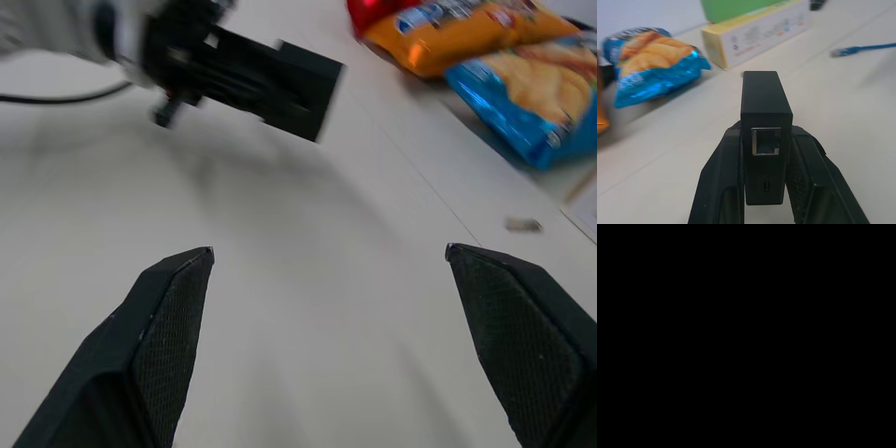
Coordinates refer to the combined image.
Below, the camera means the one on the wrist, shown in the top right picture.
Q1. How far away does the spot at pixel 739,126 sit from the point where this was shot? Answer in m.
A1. 0.084 m

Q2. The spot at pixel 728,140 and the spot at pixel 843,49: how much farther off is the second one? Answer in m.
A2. 0.221 m

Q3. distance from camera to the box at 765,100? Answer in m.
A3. 0.078 m

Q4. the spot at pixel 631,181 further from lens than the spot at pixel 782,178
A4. yes

